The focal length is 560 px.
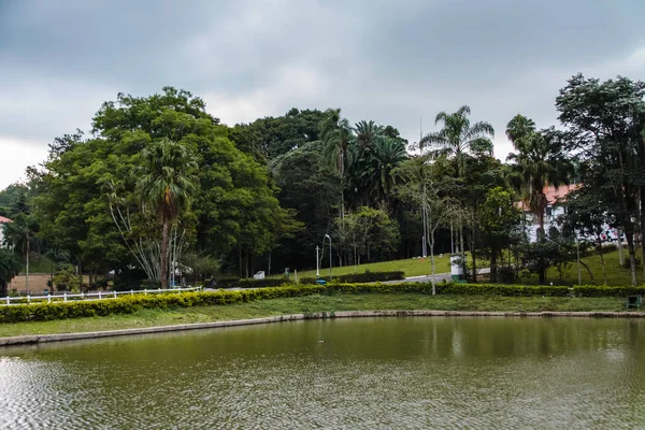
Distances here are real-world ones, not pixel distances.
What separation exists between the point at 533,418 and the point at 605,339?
14.9m

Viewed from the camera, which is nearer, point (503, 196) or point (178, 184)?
point (178, 184)

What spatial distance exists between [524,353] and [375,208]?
2092 inches

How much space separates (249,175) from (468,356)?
125ft

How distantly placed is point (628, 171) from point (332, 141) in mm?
33522

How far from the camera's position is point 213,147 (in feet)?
173

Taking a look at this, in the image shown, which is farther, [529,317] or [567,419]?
[529,317]

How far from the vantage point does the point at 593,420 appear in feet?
41.2

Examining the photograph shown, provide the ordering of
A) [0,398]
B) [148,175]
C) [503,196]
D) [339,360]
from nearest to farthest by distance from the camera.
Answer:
[0,398], [339,360], [148,175], [503,196]

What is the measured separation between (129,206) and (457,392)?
37.5 metres

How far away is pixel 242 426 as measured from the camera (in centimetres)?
1263

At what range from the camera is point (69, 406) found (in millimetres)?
14453

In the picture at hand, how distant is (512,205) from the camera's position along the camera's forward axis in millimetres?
48156

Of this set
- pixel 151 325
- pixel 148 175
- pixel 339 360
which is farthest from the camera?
pixel 148 175

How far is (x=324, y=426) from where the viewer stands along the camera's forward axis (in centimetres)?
1246

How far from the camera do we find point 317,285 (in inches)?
1686

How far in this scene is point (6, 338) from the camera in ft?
83.3

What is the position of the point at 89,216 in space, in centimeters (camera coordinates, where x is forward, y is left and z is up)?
(4734, 1955, -14)

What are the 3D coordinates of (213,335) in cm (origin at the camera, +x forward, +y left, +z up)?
(2859, 554, -614)

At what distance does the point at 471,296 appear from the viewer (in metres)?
40.8

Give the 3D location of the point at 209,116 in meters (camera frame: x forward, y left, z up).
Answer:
(57.84, 11.64, 10.10)

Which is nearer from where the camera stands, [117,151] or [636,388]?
[636,388]

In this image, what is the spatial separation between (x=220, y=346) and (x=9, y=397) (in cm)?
994
